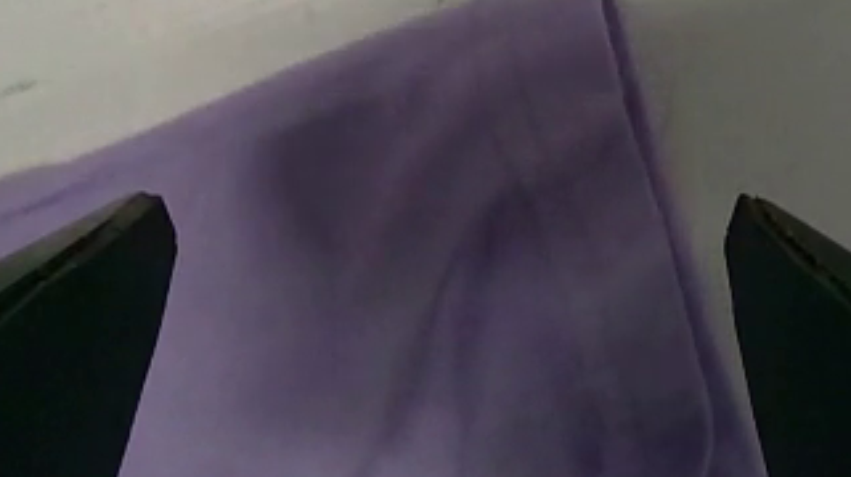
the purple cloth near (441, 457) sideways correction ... left 3 millimeters
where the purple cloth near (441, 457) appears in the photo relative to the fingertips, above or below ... below
